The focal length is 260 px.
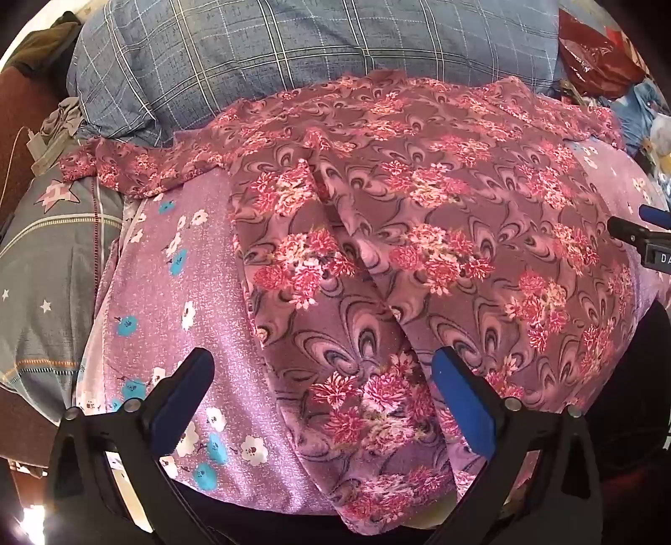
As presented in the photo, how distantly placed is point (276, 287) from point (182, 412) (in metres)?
0.111

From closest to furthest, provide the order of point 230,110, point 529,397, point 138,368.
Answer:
point 529,397 < point 138,368 < point 230,110

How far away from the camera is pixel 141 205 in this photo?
27.4 centimetres

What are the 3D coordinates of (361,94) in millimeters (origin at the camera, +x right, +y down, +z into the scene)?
(42, -261, 296)

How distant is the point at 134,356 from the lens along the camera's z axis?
17.6cm

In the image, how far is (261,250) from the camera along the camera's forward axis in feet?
0.607

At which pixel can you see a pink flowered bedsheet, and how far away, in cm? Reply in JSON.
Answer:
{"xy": [168, 302], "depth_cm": 19.3}

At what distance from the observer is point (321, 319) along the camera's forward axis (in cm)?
16.3

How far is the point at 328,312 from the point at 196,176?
9.39 inches

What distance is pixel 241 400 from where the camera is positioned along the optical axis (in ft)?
0.494

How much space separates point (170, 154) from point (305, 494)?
0.457 m

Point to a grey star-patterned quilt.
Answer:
[50, 260]

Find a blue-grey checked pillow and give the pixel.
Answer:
(294, 50)

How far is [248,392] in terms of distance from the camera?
15.2cm

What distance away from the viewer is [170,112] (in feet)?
1.048

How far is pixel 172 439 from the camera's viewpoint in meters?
0.060

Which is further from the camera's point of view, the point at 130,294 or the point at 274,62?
the point at 274,62

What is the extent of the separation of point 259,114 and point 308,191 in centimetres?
22.1

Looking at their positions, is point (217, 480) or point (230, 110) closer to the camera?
point (217, 480)

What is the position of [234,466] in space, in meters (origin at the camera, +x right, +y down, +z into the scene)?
(-0.066, 0.128, 0.131)
